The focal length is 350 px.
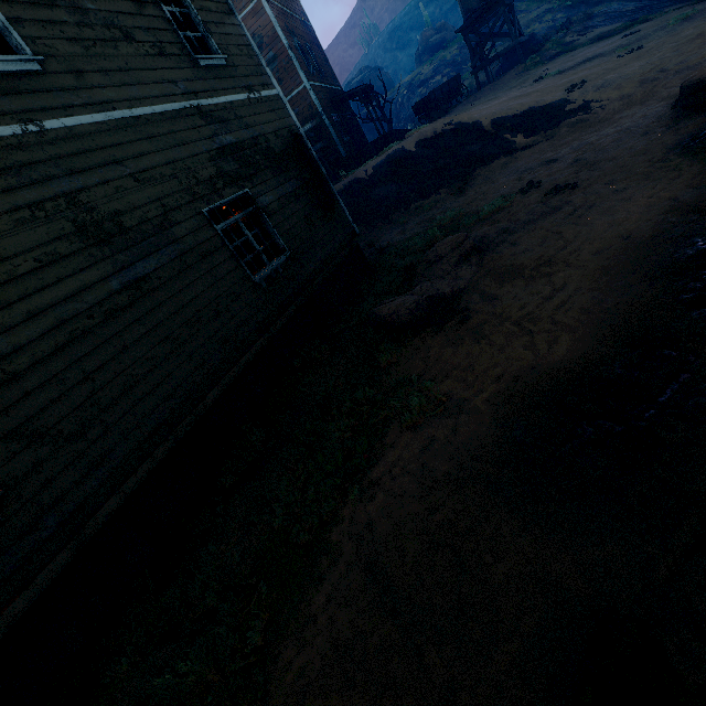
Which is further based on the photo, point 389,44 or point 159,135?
point 389,44

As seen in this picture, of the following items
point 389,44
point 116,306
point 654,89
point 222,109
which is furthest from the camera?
point 389,44

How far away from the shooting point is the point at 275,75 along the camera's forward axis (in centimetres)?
1898

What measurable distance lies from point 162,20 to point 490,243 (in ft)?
24.4

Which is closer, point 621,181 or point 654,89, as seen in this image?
point 621,181

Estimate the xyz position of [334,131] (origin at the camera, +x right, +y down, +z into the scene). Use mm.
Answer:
(-1039, -12629, 20156)

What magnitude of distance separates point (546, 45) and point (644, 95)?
52.8ft

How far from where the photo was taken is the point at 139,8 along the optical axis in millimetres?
6141

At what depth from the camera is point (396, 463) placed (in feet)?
12.0

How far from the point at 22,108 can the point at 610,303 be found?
7429 mm

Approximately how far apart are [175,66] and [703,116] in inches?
389

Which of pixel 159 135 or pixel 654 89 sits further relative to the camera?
pixel 654 89

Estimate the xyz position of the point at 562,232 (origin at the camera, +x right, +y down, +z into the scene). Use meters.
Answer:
(3.50, -2.02, 5.91)

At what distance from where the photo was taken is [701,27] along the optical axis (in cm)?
1132

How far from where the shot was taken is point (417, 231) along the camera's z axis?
37.3 feet

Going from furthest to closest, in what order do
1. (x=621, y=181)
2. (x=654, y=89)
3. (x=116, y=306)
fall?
(x=654, y=89)
(x=621, y=181)
(x=116, y=306)

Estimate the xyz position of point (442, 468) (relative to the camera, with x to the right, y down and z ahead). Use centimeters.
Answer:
(84, 107, 328)

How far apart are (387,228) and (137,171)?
33.7 feet

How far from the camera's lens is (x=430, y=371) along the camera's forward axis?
15.4 ft

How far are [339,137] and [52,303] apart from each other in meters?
20.5

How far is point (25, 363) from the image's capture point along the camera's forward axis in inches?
154

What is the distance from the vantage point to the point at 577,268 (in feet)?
15.8

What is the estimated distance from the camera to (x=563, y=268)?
16.3ft
